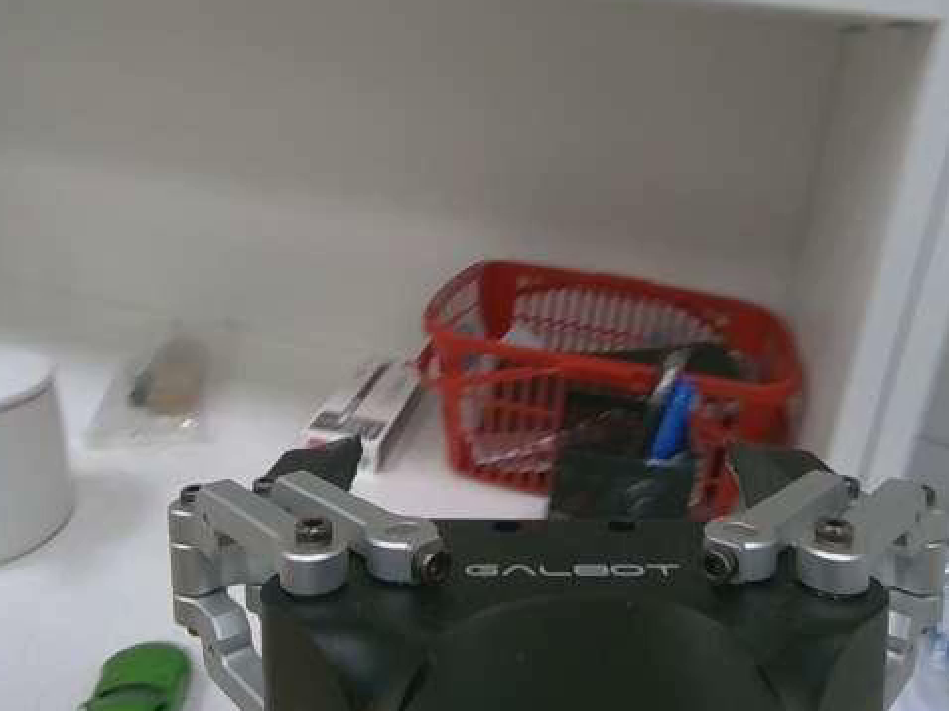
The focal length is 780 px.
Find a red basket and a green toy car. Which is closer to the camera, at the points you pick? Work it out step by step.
Red basket: at (505, 388), depth: about 50.5 cm
Green toy car: at (134, 706), depth: about 32.9 cm
Compare the depths: 32.9 < 50.5
Answer: green toy car
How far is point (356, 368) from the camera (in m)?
0.698
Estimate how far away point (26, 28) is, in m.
0.720
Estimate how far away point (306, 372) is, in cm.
68.0
